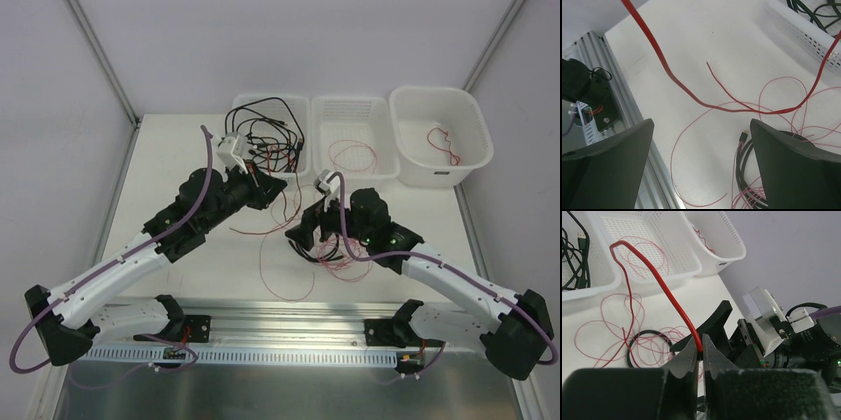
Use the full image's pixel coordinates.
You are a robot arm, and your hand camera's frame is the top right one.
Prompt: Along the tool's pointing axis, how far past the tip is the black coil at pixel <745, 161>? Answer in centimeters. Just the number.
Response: 3.6

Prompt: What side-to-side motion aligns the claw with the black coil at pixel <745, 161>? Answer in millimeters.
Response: 79 right

